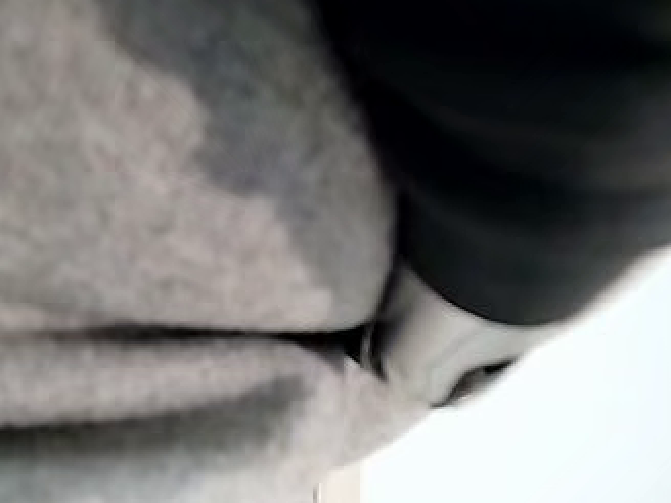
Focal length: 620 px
<question>Camera distance of point (64, 416)? Report lengths in cm.</question>
<answer>6.8 cm or so.</answer>
<question>Determine whether point (160, 477) is positioned at a distance of less than 20 cm from the camera. Return a boolean.</question>
<answer>True</answer>
<question>What is the depth value of point (240, 168)? Report lengths in cm.</question>
<answer>I'd estimate 6.9 cm.</answer>
<question>Tell me the distance from the viewpoint to point (577, 272). Report lengths in cm.</question>
<answer>Point (577, 272) sits about 7.5 cm away.</answer>
